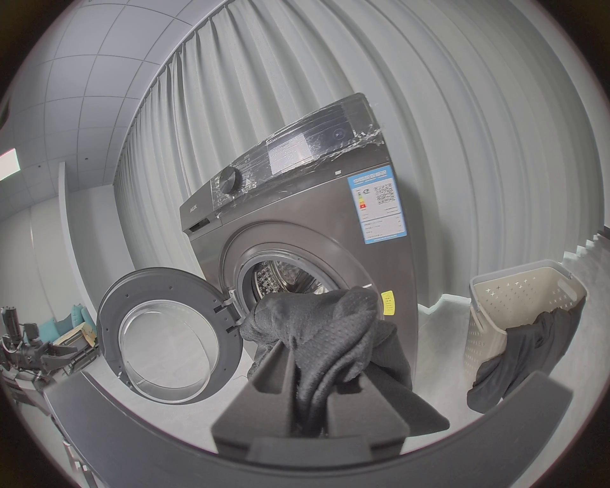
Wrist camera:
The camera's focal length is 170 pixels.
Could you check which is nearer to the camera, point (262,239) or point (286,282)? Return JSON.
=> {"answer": "point (262,239)"}
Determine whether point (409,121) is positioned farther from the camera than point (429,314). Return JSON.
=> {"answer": false}
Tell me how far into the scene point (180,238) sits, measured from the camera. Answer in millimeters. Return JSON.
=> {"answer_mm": 1360}
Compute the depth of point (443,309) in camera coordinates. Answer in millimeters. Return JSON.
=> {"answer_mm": 699}
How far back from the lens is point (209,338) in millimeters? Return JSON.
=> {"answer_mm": 408}
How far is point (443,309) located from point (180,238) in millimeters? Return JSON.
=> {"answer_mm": 2115}
